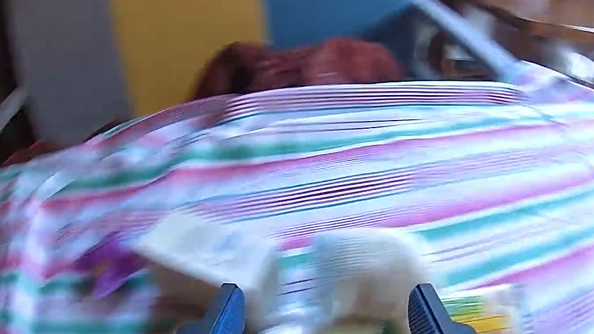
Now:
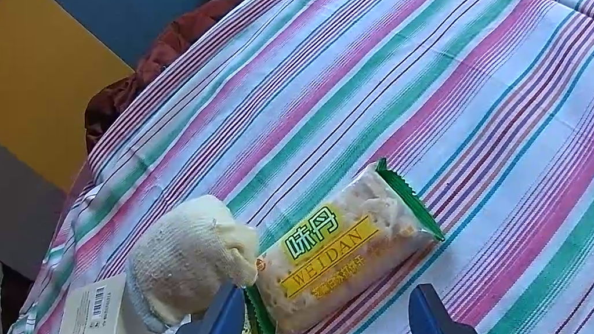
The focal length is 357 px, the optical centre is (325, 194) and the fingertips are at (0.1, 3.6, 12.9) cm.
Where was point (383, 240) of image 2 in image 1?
out of view
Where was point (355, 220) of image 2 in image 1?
[493, 313]
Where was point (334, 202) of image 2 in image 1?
[482, 295]
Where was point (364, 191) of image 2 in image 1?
[502, 298]
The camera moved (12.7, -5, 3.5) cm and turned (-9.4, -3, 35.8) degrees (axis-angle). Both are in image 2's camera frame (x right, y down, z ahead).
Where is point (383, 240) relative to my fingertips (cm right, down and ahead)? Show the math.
Same point in image 1: out of view, so can't triangulate
Estimated depth ≈ 17.0 cm
Right of the camera = (x - centre x) × depth / focal length = (383 - 325) × 17.0 / 357 = 2.8 cm
Down from the camera = (y - centre y) × depth / focal length = (240 - 194) × 17.0 / 357 = 2.2 cm
Offset = (right, down, depth) - fingertips = (2.8, 2.2, 17.0) - (0.1, 3.6, 12.9) = (2.7, -1.4, 4.1) cm
Between the fingers? no
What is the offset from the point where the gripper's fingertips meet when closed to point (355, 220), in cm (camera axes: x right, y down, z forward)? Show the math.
Same point in image 1: (493, 313)
Lens distortion: too large to triangulate
Estimated depth ≈ 17.9 cm
Right of the camera = (x - centre x) × depth / focal length = (355 - 325) × 17.9 / 357 = 1.5 cm
Down from the camera = (y - centre y) × depth / focal length = (220 - 194) × 17.9 / 357 = 1.3 cm
Offset = (right, down, depth) - fingertips = (1.5, 1.3, 17.9) - (0.1, 3.6, 12.9) = (1.4, -2.3, 5.0) cm
Between the fingers? no
